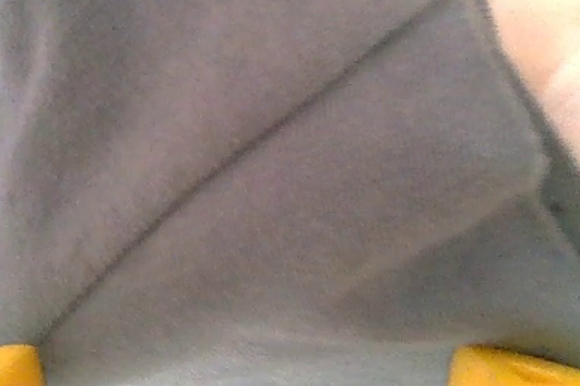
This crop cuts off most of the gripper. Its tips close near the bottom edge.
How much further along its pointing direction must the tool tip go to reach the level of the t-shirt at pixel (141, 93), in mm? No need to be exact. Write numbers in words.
Twenty-five millimetres.

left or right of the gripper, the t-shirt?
Left.

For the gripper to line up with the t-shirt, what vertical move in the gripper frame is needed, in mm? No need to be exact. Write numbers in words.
Up thirty-eight millimetres.

